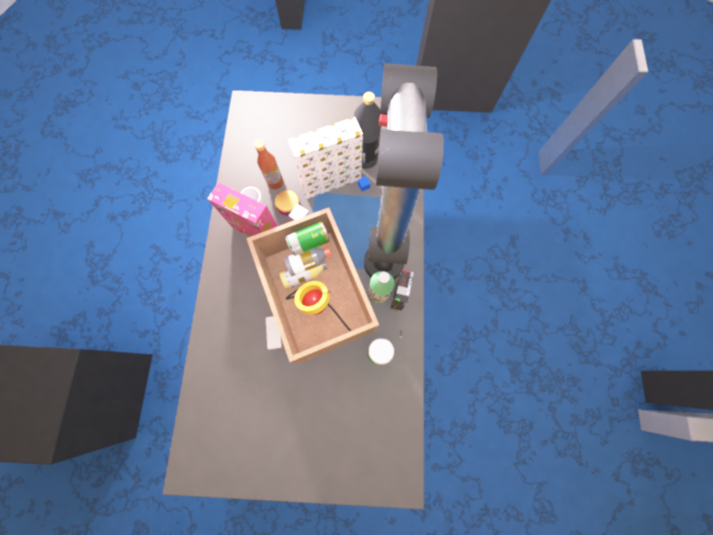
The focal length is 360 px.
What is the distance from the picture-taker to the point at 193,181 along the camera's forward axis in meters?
2.124

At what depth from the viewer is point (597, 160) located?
2.168 m

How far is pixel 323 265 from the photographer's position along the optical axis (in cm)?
116.4

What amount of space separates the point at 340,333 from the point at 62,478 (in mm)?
1641

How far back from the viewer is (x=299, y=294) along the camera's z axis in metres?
1.087

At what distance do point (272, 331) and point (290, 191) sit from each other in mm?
482

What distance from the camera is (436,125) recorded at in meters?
2.233

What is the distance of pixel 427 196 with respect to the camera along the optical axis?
6.892ft

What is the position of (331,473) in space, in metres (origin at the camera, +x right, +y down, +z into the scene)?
(-0.074, 0.595, 1.043)

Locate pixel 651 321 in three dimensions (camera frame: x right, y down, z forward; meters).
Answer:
(1.560, 0.285, 1.906)

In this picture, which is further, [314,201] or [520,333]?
[520,333]

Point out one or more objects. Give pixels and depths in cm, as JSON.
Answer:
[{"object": "bottle", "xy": [369, 129], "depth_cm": 110.0}, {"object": "can", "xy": [307, 239], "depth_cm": 105.7}, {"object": "box", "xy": [241, 210], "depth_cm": 102.5}, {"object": "block", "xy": [273, 334], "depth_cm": 111.4}]

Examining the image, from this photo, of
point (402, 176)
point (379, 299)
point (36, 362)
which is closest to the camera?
point (402, 176)

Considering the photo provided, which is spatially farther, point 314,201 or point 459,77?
point 459,77

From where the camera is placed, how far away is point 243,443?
1063mm

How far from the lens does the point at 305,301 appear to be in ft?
3.607

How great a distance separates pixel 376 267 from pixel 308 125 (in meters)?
0.625

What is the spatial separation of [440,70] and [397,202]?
5.191 feet
